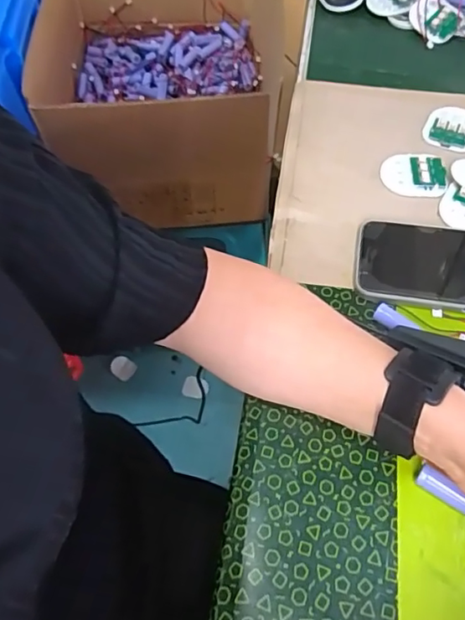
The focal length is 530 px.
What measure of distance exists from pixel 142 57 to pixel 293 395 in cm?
71.1

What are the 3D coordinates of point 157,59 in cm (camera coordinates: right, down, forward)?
(-12.2, -40.9, 84.8)

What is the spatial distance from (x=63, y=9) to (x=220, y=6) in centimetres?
25.0

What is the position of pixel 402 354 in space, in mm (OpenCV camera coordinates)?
(101, 26, 311)

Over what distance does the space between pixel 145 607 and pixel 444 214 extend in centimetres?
40.5

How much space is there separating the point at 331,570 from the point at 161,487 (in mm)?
252

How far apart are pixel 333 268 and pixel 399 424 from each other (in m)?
0.162

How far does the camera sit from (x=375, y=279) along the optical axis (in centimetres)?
40.6

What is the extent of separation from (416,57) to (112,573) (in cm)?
56.7

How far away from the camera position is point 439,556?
0.321m

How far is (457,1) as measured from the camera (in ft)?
1.846

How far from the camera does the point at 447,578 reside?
12.41 inches

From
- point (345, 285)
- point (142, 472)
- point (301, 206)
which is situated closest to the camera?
point (345, 285)

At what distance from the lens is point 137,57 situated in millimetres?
845

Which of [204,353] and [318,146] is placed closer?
[204,353]

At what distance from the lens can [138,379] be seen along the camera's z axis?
1195 mm

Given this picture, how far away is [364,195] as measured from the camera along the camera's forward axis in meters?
0.461

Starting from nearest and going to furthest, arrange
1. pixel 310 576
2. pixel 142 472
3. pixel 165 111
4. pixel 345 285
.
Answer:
pixel 310 576, pixel 345 285, pixel 142 472, pixel 165 111

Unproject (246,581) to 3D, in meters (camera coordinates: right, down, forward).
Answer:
(0.009, 0.156, 0.320)

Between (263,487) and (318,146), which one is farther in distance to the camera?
(318,146)

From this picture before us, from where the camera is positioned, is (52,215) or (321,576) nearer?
(52,215)

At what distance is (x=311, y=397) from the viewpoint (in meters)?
0.332

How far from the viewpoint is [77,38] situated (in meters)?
0.860
